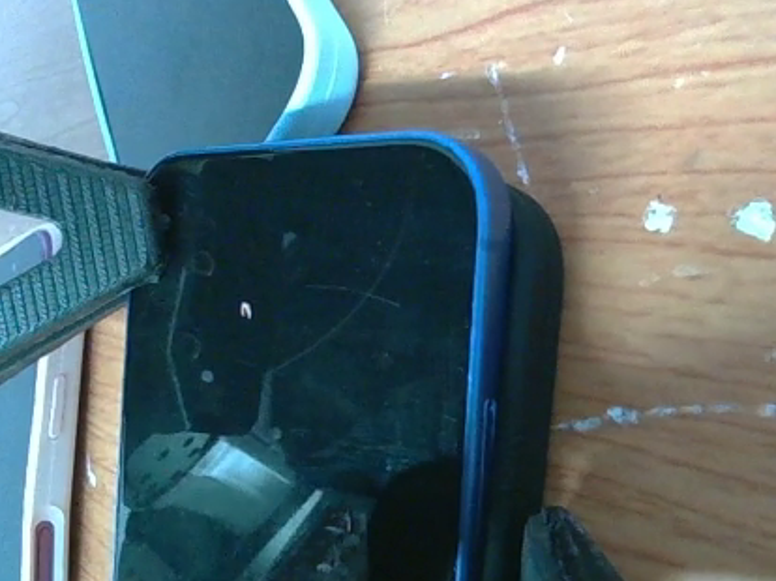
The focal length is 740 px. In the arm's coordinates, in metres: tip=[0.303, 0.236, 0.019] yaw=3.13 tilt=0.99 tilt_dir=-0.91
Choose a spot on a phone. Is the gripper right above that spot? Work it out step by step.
Phone: pixel (315, 336)
Where the gripper would land: (449, 534)
Error right in the picture ≈ -0.020 m
Error up in the picture ≈ 0.028 m
Picture right, in the arm's axes = (cos(yaw), sin(yaw)) = (cos(3.13), sin(3.13)) = (-1.000, 0.012)
Picture up, in the arm's axes = (-sin(yaw), cos(yaw)) = (-0.012, -1.000)
Move = error right · picture right + error up · picture up = -0.020 · (-1.000, 0.012) + 0.028 · (-0.012, -1.000) = (0.020, -0.028) m
Target = tip + move = (0.303, 0.236) + (0.020, -0.028) = (0.323, 0.208) m
Distance to move = √(0.020² + (-0.028)²) = 0.034 m
Lined up (within 0.02 m)? 0.034 ≥ 0.02, so no
